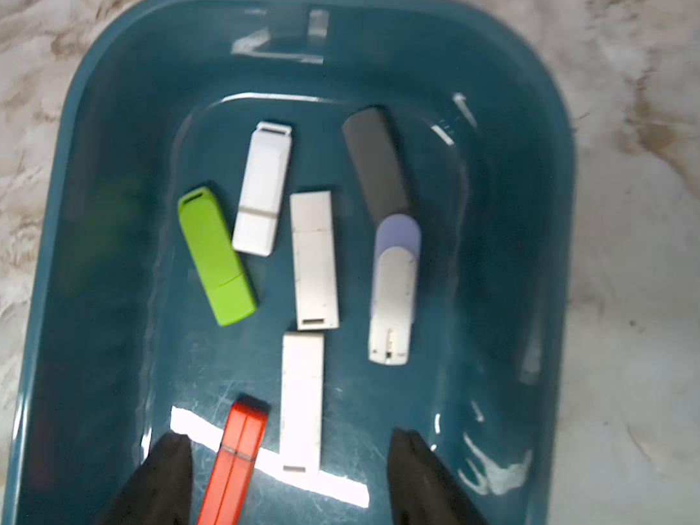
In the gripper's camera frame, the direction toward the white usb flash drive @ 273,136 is up.
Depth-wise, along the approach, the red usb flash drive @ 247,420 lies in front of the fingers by 68 mm.
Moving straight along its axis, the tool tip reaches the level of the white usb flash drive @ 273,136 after 125 mm.
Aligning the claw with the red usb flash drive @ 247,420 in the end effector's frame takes 21 mm left and 75 mm down.
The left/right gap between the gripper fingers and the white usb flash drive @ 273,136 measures 10 mm left.
